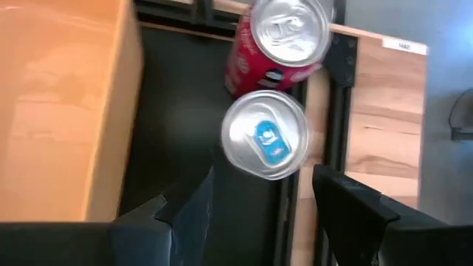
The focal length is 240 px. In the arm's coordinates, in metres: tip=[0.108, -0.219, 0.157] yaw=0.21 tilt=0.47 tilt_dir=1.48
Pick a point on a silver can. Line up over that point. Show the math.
Silver can: pixel (264, 137)
Where the gripper would land: (250, 171)
Offset right in the picture ≈ 0.009 m
Offset up in the picture ≈ 0.019 m
Picture right, in the arm's axes = (cos(yaw), sin(yaw)) = (cos(0.21), sin(0.21)) = (0.978, 0.208)
Picture up, in the arm's axes = (-sin(yaw), cos(yaw)) = (-0.208, 0.978)
Move = offset right × picture right + offset up × picture up = 0.009 × (0.978, 0.208) + 0.019 × (-0.208, 0.978) = (0.005, 0.020) m
Target = tip + move = (0.108, -0.219) + (0.005, 0.020) = (0.113, -0.199) m
Length of the move = √(0.005² + 0.020²) = 0.021 m
Lined up to begin with (within 0.02 m)? 0.021 ≥ 0.02, so no
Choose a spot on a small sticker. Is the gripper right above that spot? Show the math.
Small sticker: pixel (395, 43)
Where the gripper would land: (250, 171)
Offset right in the picture ≈ 0.222 m
Offset up in the picture ≈ 0.157 m
Picture right, in the arm's axes = (cos(yaw), sin(yaw)) = (cos(0.21), sin(0.21)) = (0.978, 0.208)
Picture up, in the arm's axes = (-sin(yaw), cos(yaw)) = (-0.208, 0.978)
Move = offset right × picture right + offset up × picture up = 0.222 × (0.978, 0.208) + 0.157 × (-0.208, 0.978) = (0.184, 0.200) m
Target = tip + move = (0.108, -0.219) + (0.184, 0.200) = (0.292, -0.019) m
Length of the move = √(0.184² + 0.200²) = 0.272 m
Lined up (within 0.02 m)? 0.272 ≥ 0.02, so no
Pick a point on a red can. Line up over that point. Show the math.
Red can: pixel (281, 43)
Where the gripper would land: (250, 171)
Offset right in the picture ≈ 0.022 m
Offset up in the picture ≈ 0.081 m
Picture right, in the arm's axes = (cos(yaw), sin(yaw)) = (cos(0.21), sin(0.21)) = (0.978, 0.208)
Picture up, in the arm's axes = (-sin(yaw), cos(yaw)) = (-0.208, 0.978)
Move = offset right × picture right + offset up × picture up = 0.022 × (0.978, 0.208) + 0.081 × (-0.208, 0.978) = (0.005, 0.084) m
Target = tip + move = (0.108, -0.219) + (0.005, 0.084) = (0.113, -0.135) m
Length of the move = √(0.005² + 0.084²) = 0.084 m
Lined up to begin with (within 0.02 m)? 0.084 ≥ 0.02, so no
